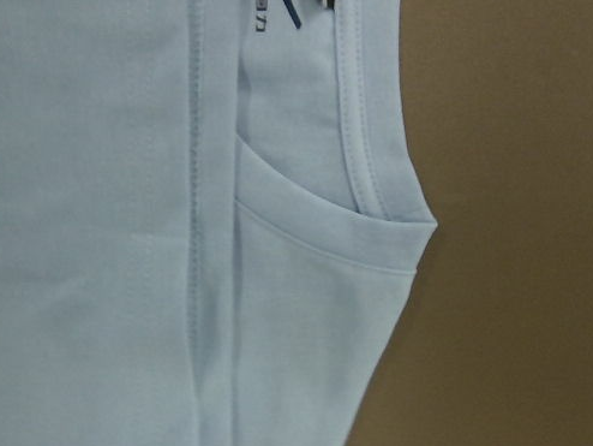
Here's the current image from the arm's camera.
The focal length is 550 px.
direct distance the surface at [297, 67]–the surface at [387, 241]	6.9 centimetres
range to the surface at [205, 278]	19.0 centimetres
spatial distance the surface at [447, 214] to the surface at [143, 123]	11.5 centimetres
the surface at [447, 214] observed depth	21.2 centimetres
